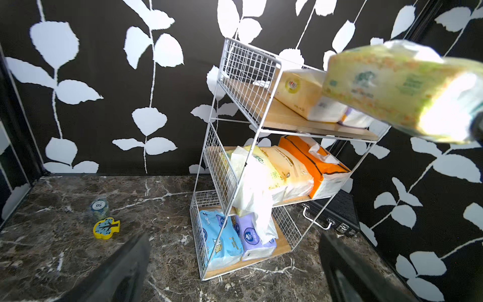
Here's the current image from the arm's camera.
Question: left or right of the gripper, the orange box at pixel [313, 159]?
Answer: right

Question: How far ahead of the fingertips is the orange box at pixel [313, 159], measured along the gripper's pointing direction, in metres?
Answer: 0.268

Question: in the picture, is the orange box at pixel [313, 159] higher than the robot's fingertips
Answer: yes

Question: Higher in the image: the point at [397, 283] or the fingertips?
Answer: the fingertips

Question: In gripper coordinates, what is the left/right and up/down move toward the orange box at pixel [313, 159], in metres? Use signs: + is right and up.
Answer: 0.173, -0.110

